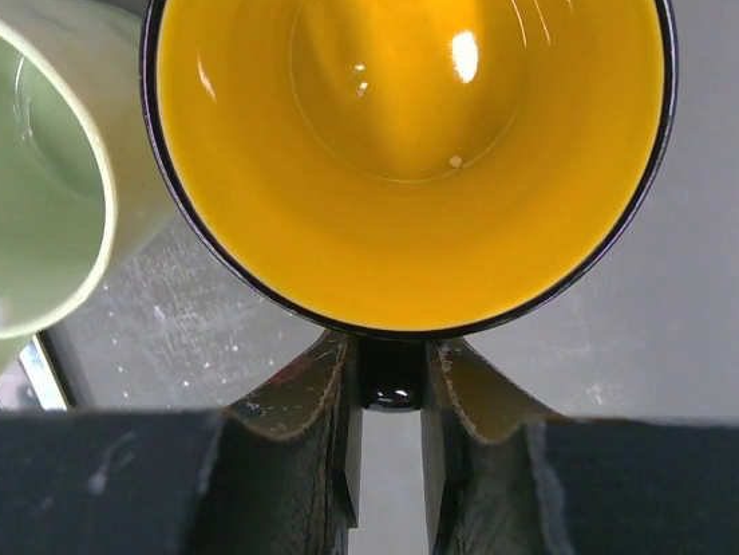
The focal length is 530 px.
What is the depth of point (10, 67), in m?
0.196
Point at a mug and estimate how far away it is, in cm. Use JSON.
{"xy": [411, 109], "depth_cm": 15.7}
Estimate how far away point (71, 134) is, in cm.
20.6
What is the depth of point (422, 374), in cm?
9.1
